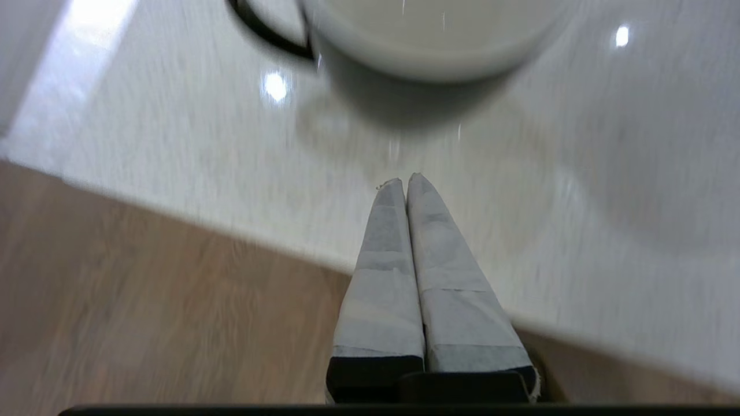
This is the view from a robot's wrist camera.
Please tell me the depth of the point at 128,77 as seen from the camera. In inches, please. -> 8.2 inches.
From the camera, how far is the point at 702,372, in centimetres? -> 18.7 centimetres.
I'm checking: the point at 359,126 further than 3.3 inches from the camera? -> Yes.
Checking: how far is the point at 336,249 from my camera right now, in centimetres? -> 19.6 centimetres.
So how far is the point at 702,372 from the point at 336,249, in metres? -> 0.194 metres.
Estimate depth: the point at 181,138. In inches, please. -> 8.0 inches.
